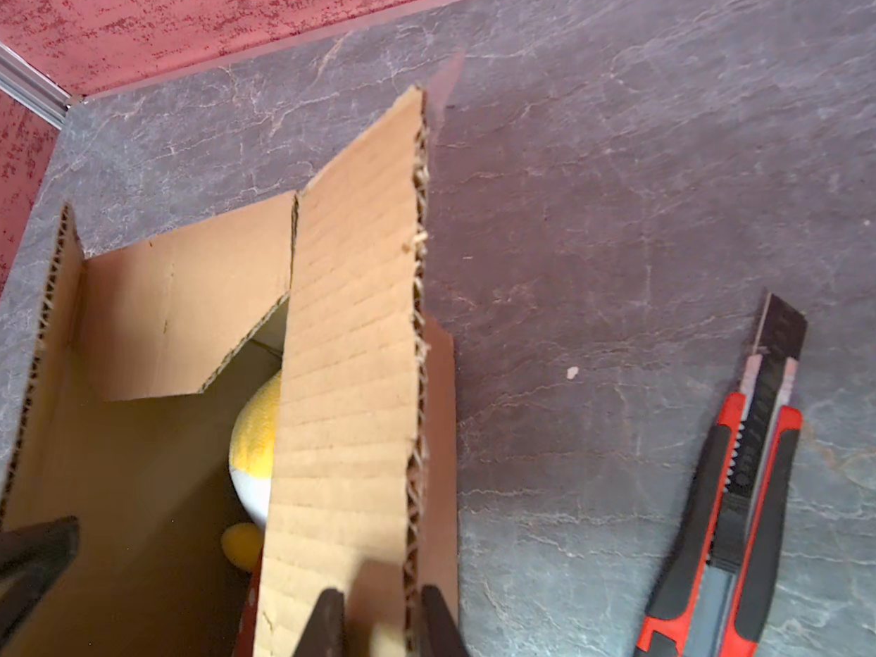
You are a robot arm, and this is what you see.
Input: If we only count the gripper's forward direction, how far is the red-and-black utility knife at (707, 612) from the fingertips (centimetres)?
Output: 7.4 cm
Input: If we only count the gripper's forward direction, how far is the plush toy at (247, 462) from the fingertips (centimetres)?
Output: 12.0 cm
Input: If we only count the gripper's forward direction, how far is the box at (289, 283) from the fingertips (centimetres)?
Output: 8.9 cm
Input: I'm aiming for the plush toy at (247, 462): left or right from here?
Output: left
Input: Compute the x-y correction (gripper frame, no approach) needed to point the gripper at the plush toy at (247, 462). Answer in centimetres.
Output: 5.8 cm to the left and 6.3 cm down
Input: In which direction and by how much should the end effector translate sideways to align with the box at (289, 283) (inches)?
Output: 1.0 in to the left
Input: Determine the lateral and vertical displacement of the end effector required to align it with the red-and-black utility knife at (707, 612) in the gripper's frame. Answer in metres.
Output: 0.149 m to the right and 0.104 m down
